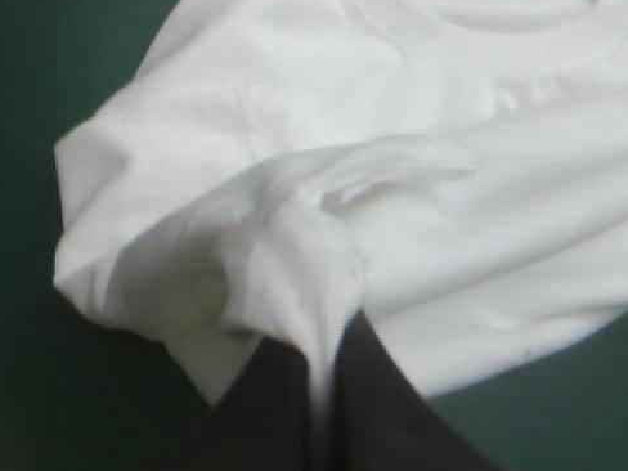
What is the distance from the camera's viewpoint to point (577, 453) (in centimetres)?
27.6

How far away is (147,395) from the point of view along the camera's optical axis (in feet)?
0.866

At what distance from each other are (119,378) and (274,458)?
20.8 cm

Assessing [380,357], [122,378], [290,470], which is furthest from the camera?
[122,378]

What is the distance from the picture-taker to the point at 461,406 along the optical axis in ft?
0.888

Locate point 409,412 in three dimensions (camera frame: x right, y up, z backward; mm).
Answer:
(12, -22, -82)

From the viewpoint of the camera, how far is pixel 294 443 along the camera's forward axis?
77 millimetres

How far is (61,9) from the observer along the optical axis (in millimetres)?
286

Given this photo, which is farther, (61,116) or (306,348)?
(61,116)

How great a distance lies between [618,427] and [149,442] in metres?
0.195

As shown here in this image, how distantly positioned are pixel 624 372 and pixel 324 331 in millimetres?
230

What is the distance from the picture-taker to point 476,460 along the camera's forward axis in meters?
0.072

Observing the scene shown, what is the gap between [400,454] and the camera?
7.2 cm

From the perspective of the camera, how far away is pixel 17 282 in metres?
0.264

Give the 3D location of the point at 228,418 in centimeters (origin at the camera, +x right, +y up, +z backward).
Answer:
(-1.0, -2.2, -8.0)

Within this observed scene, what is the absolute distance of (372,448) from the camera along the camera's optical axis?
0.241 feet

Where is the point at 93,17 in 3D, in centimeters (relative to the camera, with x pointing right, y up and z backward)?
(-10.1, 10.0, -28.8)

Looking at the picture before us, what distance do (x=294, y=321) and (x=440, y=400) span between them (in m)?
0.184

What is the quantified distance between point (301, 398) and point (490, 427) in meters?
0.208

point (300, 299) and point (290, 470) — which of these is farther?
point (300, 299)

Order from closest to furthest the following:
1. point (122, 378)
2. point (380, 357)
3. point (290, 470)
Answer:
1. point (290, 470)
2. point (380, 357)
3. point (122, 378)

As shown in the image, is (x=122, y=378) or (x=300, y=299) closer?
(x=300, y=299)
